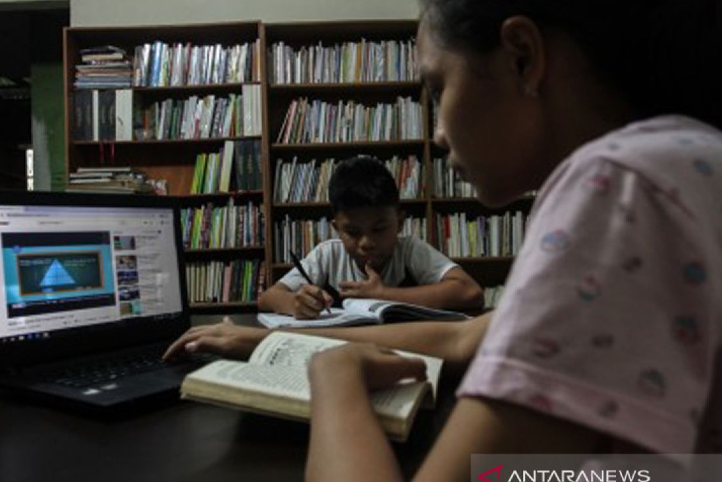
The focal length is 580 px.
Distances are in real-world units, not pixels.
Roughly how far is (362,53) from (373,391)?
2673 millimetres

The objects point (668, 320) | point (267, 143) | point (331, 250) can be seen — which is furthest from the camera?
point (267, 143)

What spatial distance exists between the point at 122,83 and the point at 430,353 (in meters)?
2.71

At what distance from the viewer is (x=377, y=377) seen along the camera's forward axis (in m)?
0.61

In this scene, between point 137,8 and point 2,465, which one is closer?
point 2,465

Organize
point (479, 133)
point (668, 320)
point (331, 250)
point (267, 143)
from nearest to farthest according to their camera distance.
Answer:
point (668, 320) < point (479, 133) < point (331, 250) < point (267, 143)

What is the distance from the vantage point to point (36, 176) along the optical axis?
3.48 m

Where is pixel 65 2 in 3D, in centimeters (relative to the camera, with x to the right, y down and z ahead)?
(-169, -136, 327)

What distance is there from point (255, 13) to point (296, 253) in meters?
1.39

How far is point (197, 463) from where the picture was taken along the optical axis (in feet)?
1.77

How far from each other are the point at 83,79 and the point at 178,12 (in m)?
0.65

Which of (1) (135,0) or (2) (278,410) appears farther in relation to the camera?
(1) (135,0)

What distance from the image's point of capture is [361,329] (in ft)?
3.12

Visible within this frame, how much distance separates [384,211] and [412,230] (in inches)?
43.0

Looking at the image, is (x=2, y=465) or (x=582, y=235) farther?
(x=2, y=465)

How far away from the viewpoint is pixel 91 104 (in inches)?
117

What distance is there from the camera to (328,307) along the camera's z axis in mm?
1337

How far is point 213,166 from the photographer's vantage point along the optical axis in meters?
3.02

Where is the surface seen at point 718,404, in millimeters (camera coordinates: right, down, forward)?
(242, 111, 395)

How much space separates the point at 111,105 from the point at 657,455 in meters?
3.14

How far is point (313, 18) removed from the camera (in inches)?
127

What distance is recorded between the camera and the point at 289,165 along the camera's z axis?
3016 millimetres

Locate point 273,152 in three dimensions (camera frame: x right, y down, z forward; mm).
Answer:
(-465, -470, 3061)
